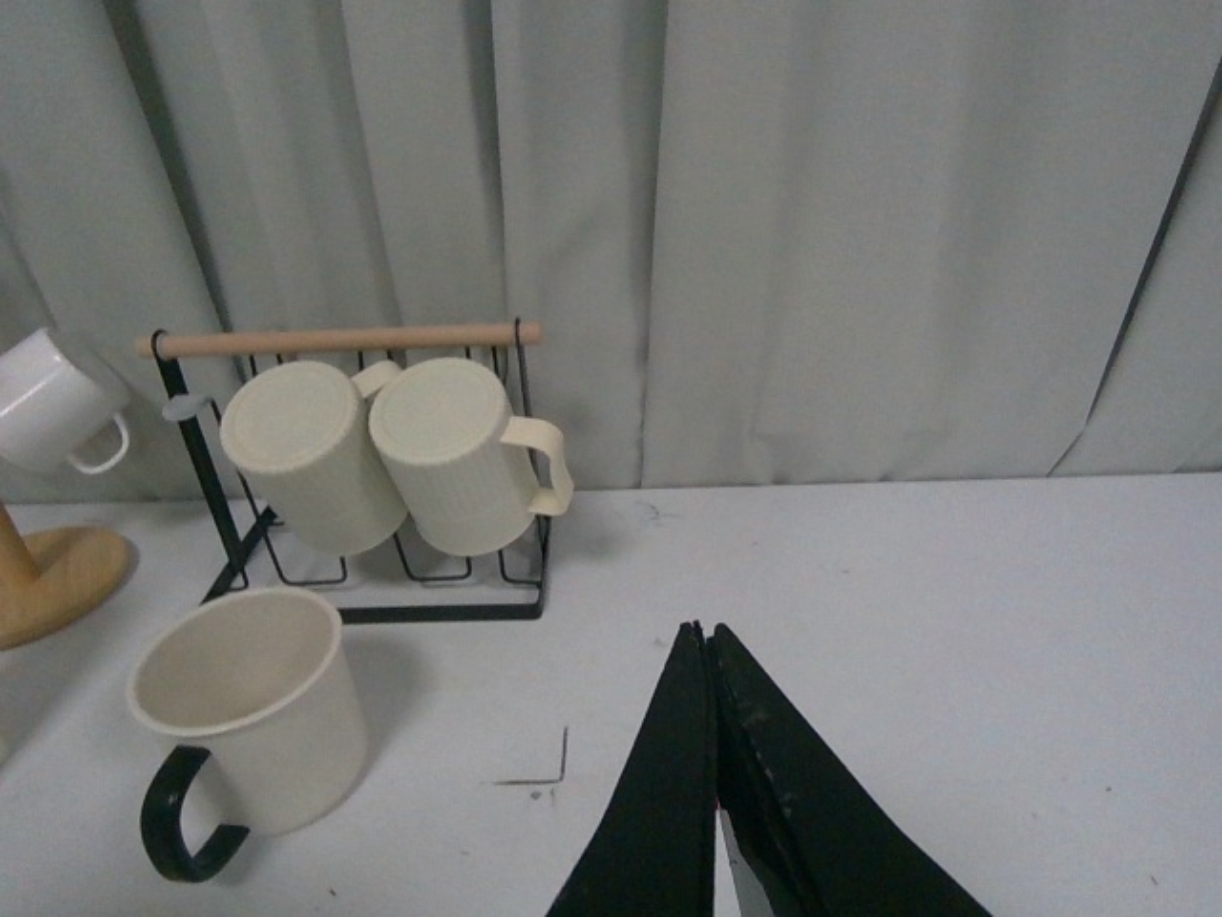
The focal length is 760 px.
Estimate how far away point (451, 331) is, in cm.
44.7
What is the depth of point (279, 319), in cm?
52.2
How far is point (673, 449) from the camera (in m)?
0.585
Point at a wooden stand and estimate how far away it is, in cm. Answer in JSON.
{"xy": [58, 572], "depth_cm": 52.3}
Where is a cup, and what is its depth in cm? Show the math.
Pixel: (243, 688)
Edge pixels: (213, 603), (265, 834)
Size in the image = sqrt((265 - 213)^2 + (834 - 603)^2) = 237 px
True size: about 11.3 cm
Depth = focal length * true size / size in the image = 760 * 11.3 / 237 = 36.2 cm
